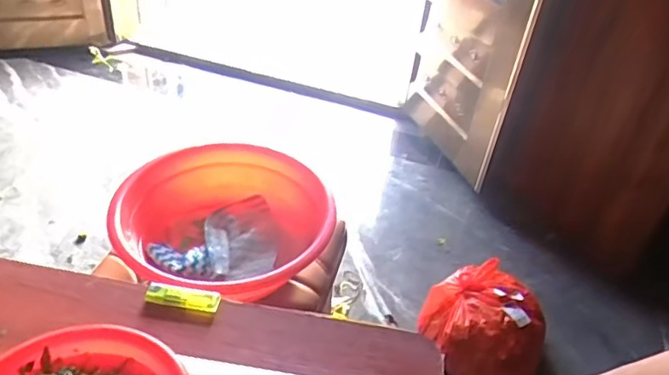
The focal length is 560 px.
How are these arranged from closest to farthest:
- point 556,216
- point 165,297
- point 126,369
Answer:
point 126,369 < point 165,297 < point 556,216

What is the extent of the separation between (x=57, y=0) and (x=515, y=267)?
2.00 m

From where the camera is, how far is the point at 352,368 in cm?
59.6

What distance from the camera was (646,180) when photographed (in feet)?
4.65

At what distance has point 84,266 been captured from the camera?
1353 mm

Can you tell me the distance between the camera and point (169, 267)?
80.9 centimetres

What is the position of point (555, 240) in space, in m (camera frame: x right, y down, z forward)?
(0.660, 0.160, 1.685)

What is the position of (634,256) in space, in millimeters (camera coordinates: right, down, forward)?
(806, 185, 1512)

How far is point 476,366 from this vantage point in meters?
1.16

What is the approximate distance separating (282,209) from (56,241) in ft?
2.48

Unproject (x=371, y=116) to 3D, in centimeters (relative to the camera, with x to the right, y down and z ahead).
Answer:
(19.4, -37.2, 293.6)

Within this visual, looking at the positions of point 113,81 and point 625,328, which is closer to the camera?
point 625,328

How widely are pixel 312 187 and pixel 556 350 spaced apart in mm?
819

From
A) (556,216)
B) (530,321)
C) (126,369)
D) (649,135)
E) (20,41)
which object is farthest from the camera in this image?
(20,41)

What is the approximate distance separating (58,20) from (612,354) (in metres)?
2.41

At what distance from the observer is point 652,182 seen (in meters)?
1.42

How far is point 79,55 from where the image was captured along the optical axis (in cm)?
240.9

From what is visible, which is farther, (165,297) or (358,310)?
(358,310)

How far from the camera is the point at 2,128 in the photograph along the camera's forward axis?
1.95 m

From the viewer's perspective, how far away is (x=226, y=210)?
945 millimetres

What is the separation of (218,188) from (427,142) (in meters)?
1.74

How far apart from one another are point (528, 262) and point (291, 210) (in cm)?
89.6

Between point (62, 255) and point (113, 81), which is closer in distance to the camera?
point (62, 255)
